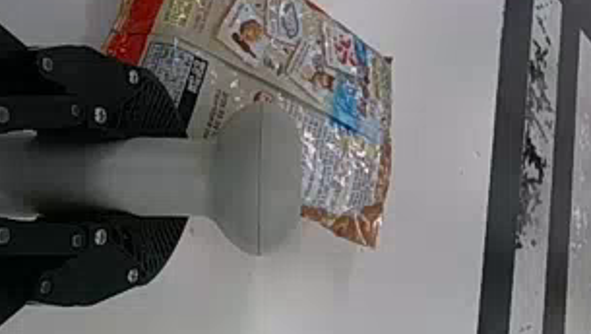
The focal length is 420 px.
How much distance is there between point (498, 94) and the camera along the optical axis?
208.1cm

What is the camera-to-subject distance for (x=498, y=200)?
203.4 centimetres

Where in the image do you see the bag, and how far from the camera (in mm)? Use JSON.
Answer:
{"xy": [287, 66], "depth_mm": 279}

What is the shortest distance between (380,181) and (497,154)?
1.962m

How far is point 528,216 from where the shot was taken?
7.264 feet

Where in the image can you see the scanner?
(258, 179)

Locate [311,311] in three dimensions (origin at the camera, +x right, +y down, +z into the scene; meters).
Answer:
(0.013, 0.118, 0.341)

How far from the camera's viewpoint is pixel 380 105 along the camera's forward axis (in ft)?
1.084

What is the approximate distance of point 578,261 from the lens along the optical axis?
8.665 ft

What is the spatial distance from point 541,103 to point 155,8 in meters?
2.652

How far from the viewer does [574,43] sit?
2.756 metres

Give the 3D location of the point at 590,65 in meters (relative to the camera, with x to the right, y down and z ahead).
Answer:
(2.137, -0.740, 2.935)

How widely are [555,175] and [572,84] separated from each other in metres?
0.704

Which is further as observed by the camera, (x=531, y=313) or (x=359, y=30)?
(x=531, y=313)

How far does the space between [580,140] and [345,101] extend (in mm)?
3095

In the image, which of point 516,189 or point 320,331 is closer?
point 320,331

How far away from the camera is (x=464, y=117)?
0.491m

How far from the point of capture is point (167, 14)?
0.240 m

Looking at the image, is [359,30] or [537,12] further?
[537,12]
